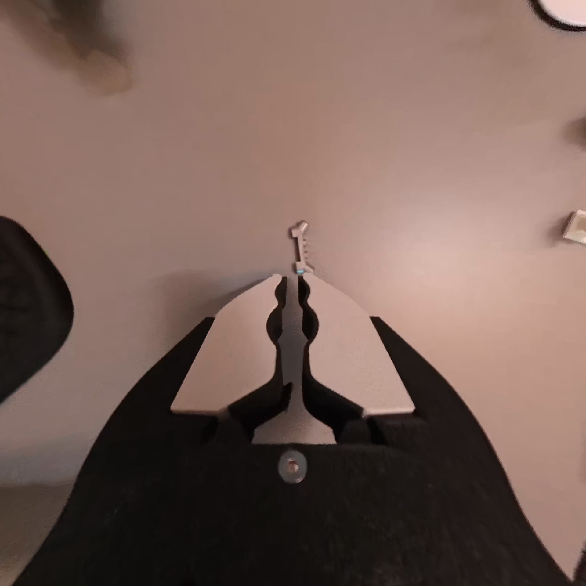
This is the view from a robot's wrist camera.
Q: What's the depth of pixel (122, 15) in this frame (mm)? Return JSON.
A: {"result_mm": 172}
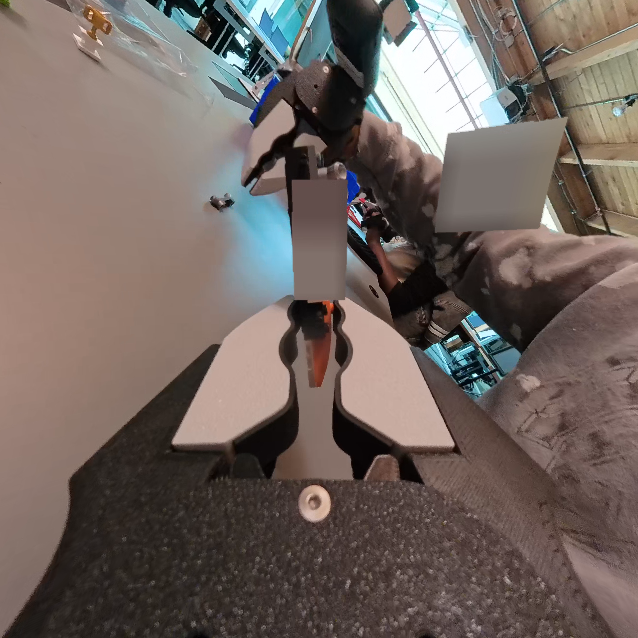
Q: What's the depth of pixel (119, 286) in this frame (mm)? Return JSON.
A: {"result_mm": 142}
